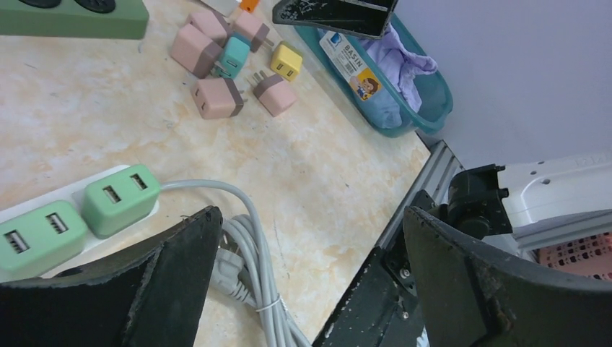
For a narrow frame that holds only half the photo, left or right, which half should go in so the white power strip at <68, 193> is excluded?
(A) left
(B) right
B

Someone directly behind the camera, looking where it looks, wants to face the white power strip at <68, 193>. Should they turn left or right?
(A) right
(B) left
B

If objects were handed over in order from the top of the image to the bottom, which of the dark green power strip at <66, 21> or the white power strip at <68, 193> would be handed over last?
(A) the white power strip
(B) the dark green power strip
A

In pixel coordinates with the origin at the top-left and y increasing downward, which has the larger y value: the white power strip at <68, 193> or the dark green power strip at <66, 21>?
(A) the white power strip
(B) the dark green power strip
A

